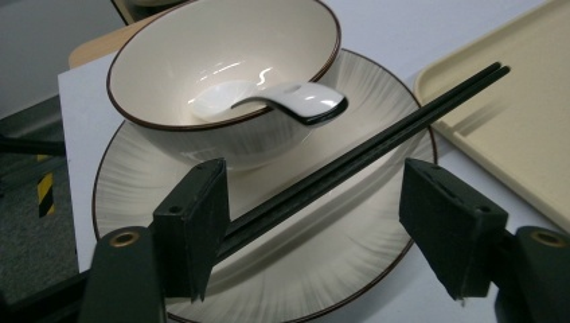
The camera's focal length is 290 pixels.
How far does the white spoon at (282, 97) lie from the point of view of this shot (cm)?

10

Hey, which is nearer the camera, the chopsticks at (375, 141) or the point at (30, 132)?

chopsticks at (375, 141)

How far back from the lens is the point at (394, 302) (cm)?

13

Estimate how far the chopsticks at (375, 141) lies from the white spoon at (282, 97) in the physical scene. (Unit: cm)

6

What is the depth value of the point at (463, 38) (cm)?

23

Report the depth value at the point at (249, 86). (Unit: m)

0.19

